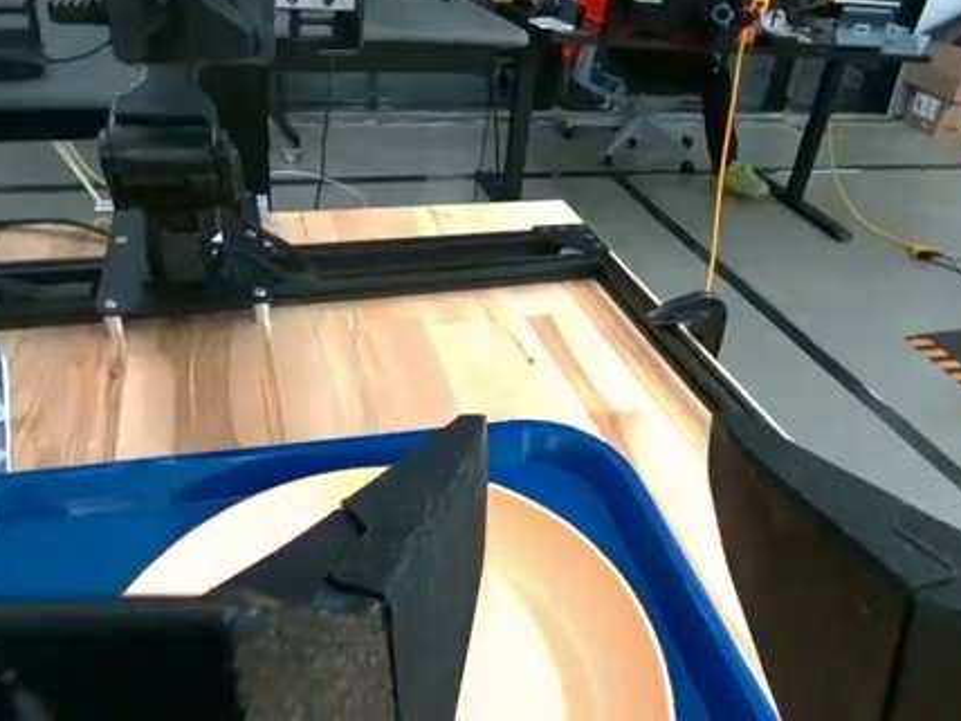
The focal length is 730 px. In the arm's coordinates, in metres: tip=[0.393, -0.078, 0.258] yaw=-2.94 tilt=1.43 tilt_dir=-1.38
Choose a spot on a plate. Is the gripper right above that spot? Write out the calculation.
Plate: at (562, 656)
Where the gripper would land: below the picture
Error right in the picture ~ 0.030 m
Error up in the picture ~ 0.148 m
Picture right, in the arm's axes = (cos(yaw), sin(yaw)) = (cos(-2.94), sin(-2.94)) = (-0.980, -0.200)
Picture up, in the arm's axes = (-sin(yaw), cos(yaw)) = (0.200, -0.980)
Move = error right * picture right + error up * picture up = 0.030 * (-0.980, -0.200) + 0.148 * (0.200, -0.980) = (0.000, -0.151) m
New position = tip + move = (0.393, -0.078) + (0.000, -0.151) = (0.393, -0.229) m
Distance to move = sqrt(0.000**2 + (-0.151)**2) = 0.151 m
Lined up (within 0.02 m)? 0.151 >= 0.02, so no
